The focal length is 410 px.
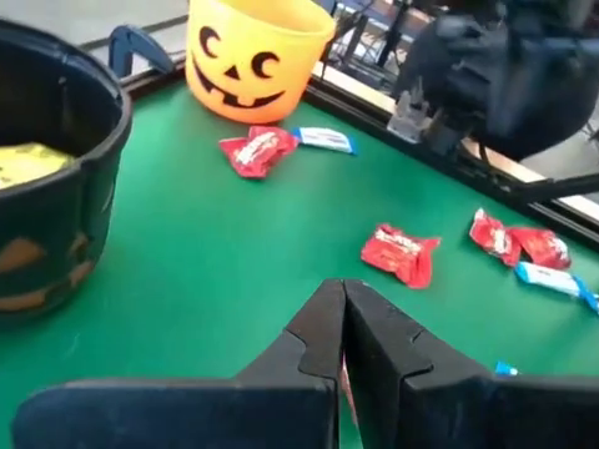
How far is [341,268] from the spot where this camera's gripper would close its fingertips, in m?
0.289

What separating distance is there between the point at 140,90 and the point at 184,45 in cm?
247.3

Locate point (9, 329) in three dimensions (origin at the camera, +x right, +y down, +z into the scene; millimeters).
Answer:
(-186, 68, 260)

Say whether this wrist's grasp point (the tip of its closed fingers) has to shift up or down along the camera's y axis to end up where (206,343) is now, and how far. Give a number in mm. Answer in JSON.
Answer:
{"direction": "down", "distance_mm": 67}

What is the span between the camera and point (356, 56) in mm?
2794

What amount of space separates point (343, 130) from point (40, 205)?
0.472 metres

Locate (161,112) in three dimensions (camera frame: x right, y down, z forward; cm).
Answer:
(-16.2, -13.2, 48.0)

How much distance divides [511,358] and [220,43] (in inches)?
17.14

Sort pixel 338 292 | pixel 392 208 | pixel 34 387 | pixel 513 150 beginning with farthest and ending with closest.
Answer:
pixel 513 150 → pixel 392 208 → pixel 34 387 → pixel 338 292

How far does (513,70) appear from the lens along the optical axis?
356 mm

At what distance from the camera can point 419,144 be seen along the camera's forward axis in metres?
0.602

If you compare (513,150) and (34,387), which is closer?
(34,387)

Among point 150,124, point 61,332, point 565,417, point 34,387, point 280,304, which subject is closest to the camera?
point 565,417

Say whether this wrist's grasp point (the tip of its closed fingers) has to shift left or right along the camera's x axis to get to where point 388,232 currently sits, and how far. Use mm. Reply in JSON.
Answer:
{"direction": "right", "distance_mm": 84}

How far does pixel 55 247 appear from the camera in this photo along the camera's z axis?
0.218 metres

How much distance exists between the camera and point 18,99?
11.38 inches

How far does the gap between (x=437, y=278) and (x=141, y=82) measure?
1.346ft

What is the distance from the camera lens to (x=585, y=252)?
57.3cm

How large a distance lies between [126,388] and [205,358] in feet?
0.888

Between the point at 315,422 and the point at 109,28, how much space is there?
9.890 feet

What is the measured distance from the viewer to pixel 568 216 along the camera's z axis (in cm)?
61.6

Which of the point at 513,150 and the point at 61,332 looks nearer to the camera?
the point at 61,332

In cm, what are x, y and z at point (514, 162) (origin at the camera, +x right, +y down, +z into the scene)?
(38.3, -11.0, 70.9)

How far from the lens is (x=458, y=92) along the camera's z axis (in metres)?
0.533

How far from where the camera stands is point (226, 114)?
495 mm

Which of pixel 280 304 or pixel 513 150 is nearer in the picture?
pixel 280 304

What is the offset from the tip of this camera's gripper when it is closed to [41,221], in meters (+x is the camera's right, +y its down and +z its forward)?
(-0.135, -0.021, 0.085)
